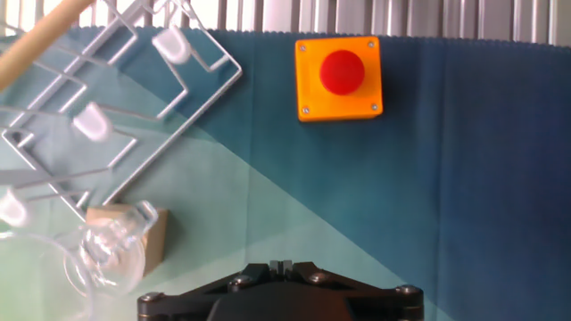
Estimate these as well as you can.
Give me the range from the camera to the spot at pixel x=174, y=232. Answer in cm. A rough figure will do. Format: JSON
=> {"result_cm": 44}
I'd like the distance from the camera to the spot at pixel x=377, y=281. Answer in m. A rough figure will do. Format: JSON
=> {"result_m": 0.44}
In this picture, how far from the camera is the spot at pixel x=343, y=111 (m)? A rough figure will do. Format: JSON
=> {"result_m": 0.38}
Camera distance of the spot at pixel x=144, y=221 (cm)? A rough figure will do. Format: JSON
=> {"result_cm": 30}
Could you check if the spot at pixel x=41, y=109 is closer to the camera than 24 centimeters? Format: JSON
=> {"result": false}
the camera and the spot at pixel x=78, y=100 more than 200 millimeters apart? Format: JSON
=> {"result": true}
